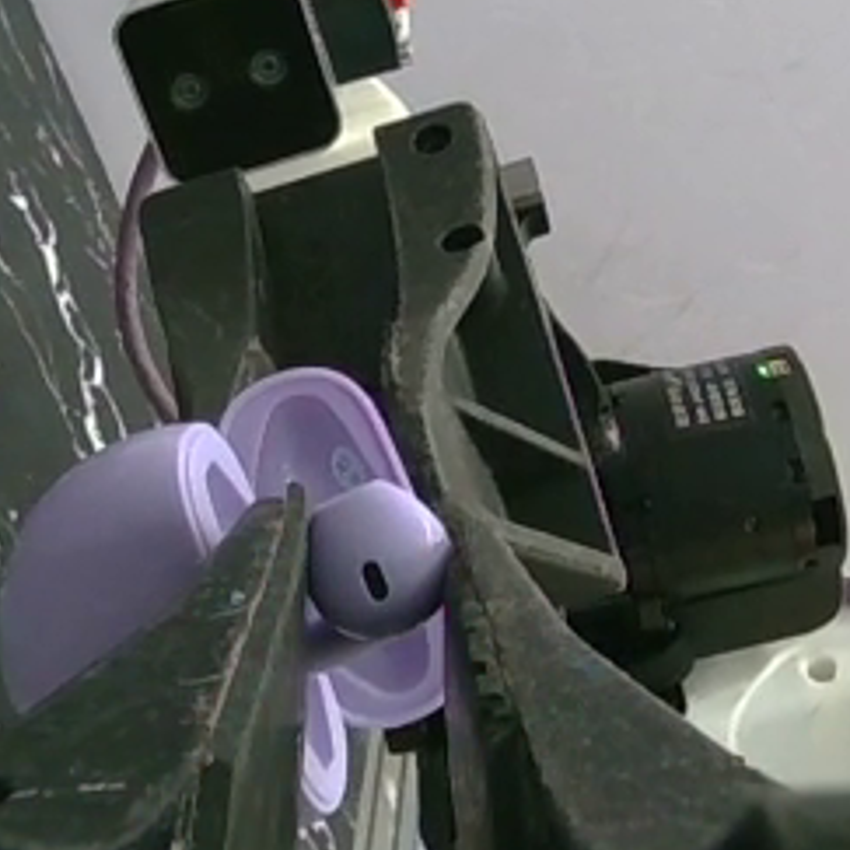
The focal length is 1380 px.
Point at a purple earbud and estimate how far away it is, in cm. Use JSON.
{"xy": [383, 554], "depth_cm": 13.9}
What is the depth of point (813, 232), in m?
0.66
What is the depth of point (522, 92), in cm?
64.6
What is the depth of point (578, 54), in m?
0.64
